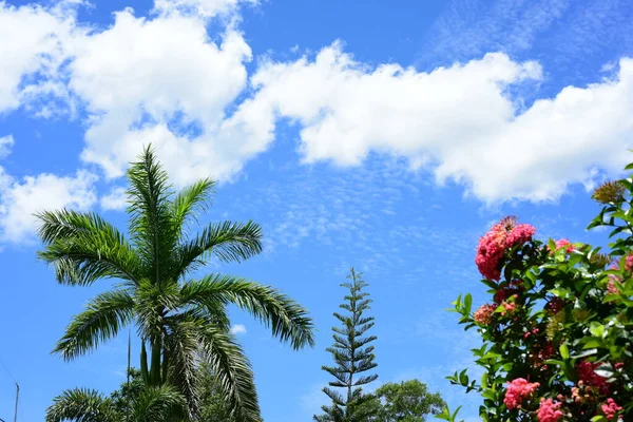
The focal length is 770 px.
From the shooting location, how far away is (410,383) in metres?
30.1

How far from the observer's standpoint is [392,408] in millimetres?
29703

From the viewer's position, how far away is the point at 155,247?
11.8 m

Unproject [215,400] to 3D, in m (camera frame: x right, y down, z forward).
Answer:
(-2.92, 5.48, 22.25)

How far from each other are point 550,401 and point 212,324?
330 inches

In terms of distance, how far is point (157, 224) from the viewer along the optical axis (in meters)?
11.8

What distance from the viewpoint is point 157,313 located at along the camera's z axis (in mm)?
10992

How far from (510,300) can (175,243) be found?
8536 millimetres

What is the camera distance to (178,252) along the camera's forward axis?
1216cm

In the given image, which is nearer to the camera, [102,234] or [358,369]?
[102,234]

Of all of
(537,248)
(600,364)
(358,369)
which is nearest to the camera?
(600,364)

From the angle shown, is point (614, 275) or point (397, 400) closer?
point (614, 275)

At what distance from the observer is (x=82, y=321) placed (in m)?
11.7

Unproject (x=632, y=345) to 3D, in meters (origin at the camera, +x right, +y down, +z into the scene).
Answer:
(1.40, 0.59, 3.40)

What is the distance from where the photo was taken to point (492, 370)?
171 inches

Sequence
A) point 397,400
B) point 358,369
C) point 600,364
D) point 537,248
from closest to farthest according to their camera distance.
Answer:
point 600,364 → point 537,248 → point 358,369 → point 397,400

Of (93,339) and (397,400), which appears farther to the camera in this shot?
(397,400)

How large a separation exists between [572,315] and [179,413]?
8130mm

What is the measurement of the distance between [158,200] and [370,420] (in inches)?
730

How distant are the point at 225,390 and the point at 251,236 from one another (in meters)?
2.83

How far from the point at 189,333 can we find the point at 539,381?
7.56 meters

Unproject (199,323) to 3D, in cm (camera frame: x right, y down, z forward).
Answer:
(-172, 166, 1134)

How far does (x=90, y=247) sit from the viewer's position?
1162 cm
